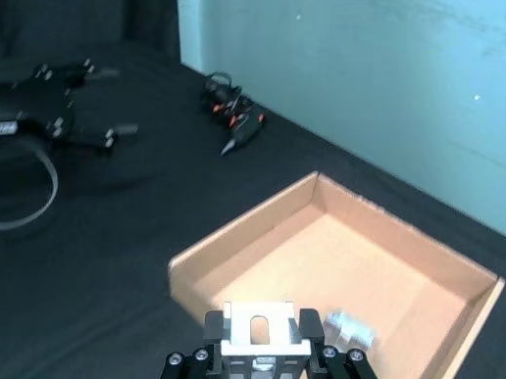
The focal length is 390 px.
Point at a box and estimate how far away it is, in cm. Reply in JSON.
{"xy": [317, 248], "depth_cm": 38.7}
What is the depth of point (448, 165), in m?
0.715
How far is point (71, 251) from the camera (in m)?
0.359
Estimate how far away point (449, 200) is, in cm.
73.9
